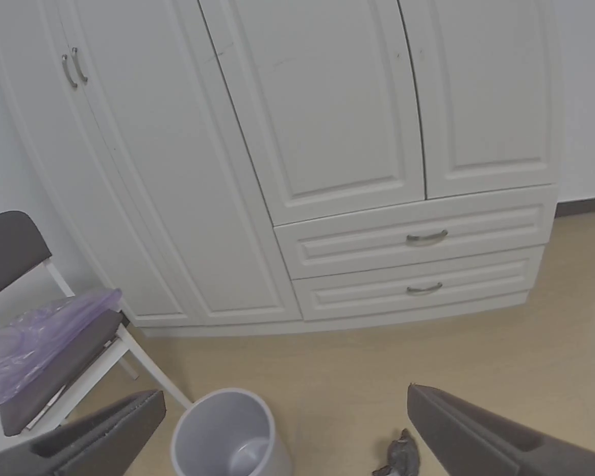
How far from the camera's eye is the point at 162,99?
0.564 meters

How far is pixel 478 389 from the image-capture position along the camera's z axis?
574 mm

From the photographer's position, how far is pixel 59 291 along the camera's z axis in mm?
898

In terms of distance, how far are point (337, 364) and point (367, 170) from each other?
22.90 inches

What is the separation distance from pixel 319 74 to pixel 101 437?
0.625 metres

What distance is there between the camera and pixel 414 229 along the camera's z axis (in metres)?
0.661

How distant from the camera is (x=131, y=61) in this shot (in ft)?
1.693

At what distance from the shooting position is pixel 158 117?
0.588m

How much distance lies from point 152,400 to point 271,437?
0.455m

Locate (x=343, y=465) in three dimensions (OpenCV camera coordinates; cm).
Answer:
(12.0, 54.4, 50.5)

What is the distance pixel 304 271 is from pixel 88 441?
740 millimetres

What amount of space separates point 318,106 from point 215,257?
51.3 cm

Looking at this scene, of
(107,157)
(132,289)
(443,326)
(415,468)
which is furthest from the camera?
(132,289)

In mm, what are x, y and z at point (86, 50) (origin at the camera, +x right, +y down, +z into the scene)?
(-545, -514, 493)

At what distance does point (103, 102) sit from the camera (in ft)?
1.865

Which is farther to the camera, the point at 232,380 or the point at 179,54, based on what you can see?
the point at 232,380

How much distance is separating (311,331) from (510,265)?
0.692m

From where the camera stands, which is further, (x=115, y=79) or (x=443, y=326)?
(x=443, y=326)

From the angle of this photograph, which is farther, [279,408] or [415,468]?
[279,408]

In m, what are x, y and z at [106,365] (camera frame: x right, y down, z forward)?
(-0.447, 0.293, 0.485)

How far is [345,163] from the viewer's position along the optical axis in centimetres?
60.9

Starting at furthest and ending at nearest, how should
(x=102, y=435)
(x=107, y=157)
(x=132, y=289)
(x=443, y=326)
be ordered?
(x=132, y=289) > (x=443, y=326) > (x=107, y=157) > (x=102, y=435)

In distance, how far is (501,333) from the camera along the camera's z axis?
2.279 ft
